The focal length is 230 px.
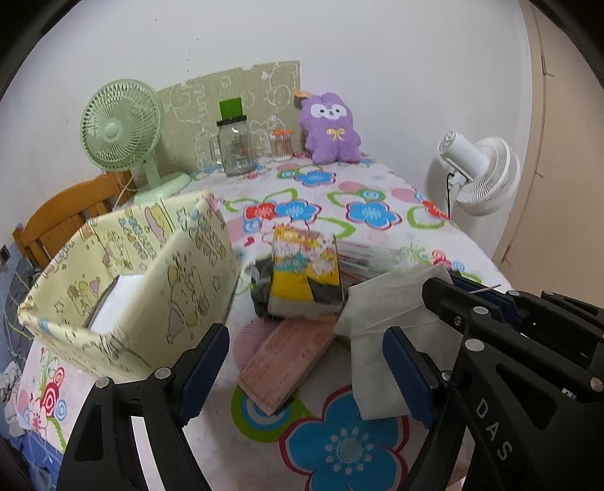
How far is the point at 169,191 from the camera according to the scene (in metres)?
0.480

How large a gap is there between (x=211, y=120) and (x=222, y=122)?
15.3 cm

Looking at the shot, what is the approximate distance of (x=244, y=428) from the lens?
12.7 centimetres

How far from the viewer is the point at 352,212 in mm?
327

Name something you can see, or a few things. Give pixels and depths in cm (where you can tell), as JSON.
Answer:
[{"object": "flowered tablecloth", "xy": [339, 453], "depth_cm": 11.0}, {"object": "pink pack", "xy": [286, 358], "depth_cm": 15.4}, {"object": "yellow cartoon-print pack", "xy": [306, 272], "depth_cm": 15.8}, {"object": "white cloth bag", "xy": [381, 325], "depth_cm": 12.9}, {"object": "glass jar", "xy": [235, 147]}, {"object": "purple plush", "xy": [331, 130], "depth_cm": 47.9}]

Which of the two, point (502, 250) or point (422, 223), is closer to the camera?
point (422, 223)

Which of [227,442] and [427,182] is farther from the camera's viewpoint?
[427,182]

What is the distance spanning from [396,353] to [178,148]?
2.370ft

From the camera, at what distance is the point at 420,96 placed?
0.531 metres

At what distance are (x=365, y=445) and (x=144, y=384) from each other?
0.133 meters

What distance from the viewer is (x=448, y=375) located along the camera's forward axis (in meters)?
0.062

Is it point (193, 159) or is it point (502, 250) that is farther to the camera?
point (502, 250)

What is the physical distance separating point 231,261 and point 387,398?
181 mm

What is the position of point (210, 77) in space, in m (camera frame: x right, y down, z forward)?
(-0.251, -0.501, 0.437)

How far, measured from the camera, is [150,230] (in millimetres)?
203

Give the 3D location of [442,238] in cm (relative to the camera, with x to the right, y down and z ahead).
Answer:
(18.2, -3.4, 26.8)

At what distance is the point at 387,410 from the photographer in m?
0.114

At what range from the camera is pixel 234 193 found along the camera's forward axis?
422 millimetres
